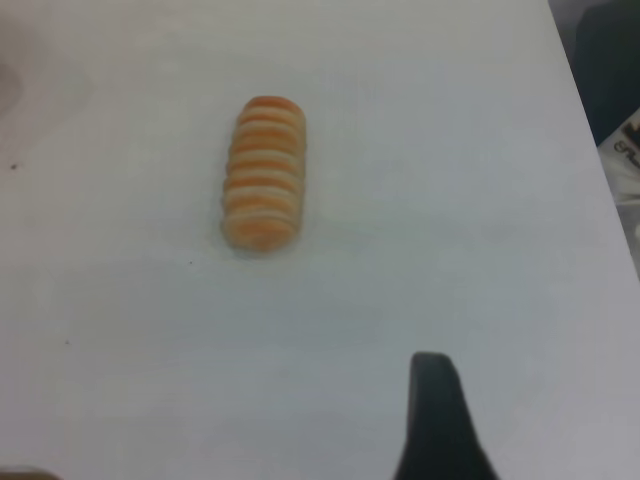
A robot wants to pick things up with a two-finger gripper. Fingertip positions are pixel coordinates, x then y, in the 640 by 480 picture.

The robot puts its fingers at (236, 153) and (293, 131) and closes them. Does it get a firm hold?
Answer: No

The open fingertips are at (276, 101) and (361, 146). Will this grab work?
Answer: No

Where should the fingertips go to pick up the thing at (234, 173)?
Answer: [[214, 176], [316, 181]]

